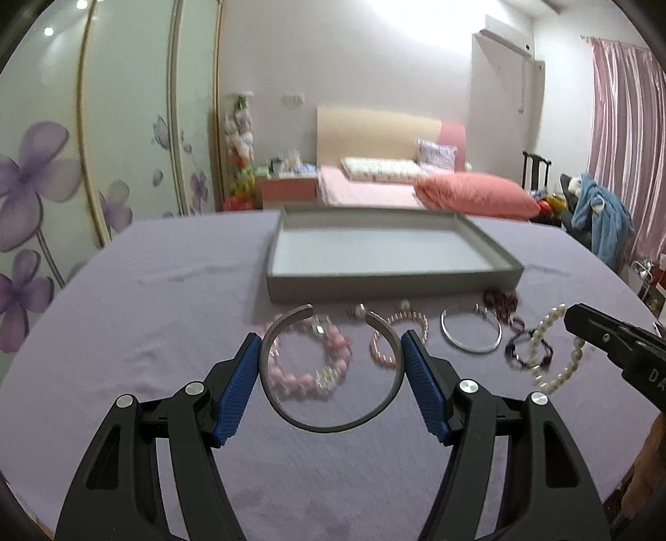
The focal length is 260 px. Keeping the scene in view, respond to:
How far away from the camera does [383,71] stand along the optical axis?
1.756 meters

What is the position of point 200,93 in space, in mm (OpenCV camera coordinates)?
(-964, -1293, 1383)

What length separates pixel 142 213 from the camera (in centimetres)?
95.9

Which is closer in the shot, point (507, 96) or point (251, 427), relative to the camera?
point (251, 427)

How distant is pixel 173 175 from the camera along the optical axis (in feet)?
4.086

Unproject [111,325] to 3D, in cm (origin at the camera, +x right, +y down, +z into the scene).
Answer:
(-24.6, 6.1, 20.5)

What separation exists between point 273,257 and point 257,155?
209.0cm

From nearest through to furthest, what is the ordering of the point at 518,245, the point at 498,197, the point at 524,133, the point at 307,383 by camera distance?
the point at 307,383, the point at 518,245, the point at 498,197, the point at 524,133

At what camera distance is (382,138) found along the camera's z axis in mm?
2045

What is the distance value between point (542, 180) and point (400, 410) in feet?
10.339

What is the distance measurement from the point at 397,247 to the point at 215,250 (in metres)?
0.263

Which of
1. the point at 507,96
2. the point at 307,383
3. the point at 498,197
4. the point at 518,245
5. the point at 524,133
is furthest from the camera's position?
the point at 524,133

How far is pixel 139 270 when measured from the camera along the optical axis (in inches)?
11.72

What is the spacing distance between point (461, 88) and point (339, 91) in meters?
1.235

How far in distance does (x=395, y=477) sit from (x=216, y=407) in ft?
0.420

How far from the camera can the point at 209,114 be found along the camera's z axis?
1.630 meters

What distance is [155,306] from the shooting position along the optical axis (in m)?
0.239

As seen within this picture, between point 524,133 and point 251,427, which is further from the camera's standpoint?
point 524,133

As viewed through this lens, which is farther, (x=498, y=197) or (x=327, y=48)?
(x=327, y=48)

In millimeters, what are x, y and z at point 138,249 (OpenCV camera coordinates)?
(-331, -36, 350)

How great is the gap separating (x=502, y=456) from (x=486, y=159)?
2964mm

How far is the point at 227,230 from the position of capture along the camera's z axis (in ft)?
1.334

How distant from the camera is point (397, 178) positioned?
1827 millimetres
